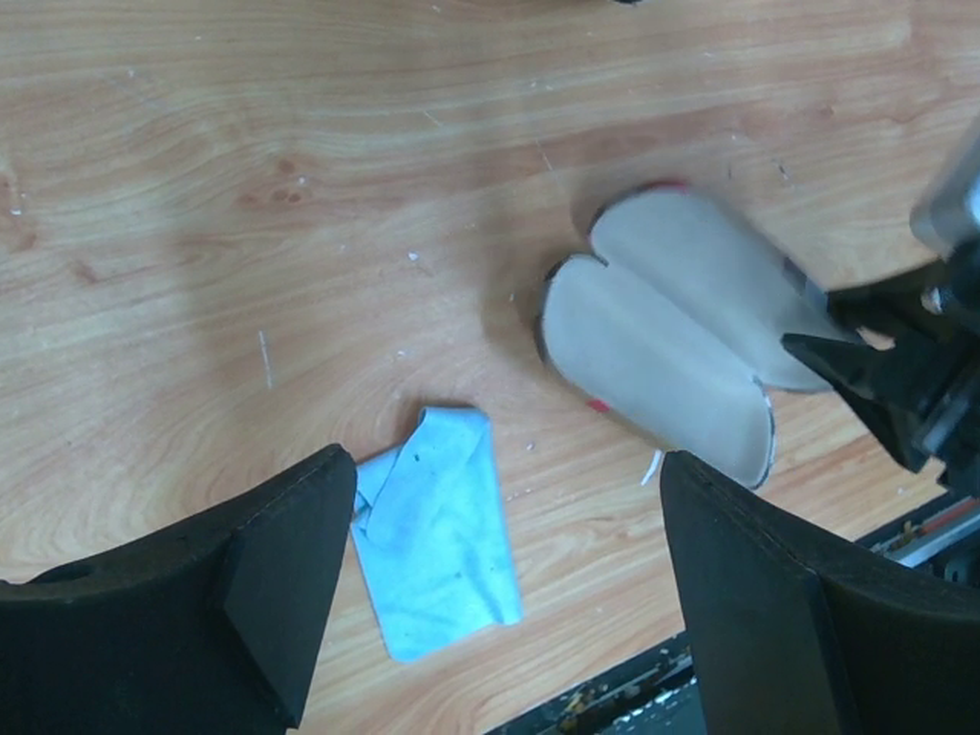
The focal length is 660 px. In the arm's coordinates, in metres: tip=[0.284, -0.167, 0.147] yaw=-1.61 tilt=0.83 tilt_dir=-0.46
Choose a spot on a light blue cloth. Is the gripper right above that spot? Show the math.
Light blue cloth: pixel (429, 532)
Going straight down, the gripper lands at: (375, 375)
Offset right in the picture ≈ 0.023 m
Offset up in the picture ≈ -0.071 m
Picture right, in the arm's axes = (cos(yaw), sin(yaw)) = (cos(-1.61), sin(-1.61)) = (-0.039, -0.999)
Picture up, in the arm's axes = (-sin(yaw), cos(yaw)) = (0.999, -0.039)
Move = offset right · picture right + offset up · picture up = 0.023 · (-0.039, -0.999) + (-0.071) · (0.999, -0.039) = (-0.072, -0.020) m
New position = tip + move = (0.284, -0.167) + (-0.072, -0.020) = (0.212, -0.187) m
Length of the move = √((-0.072)² + (-0.020)²) = 0.075 m
Lined up (within 0.02 m)? 0.075 ≥ 0.02, so no
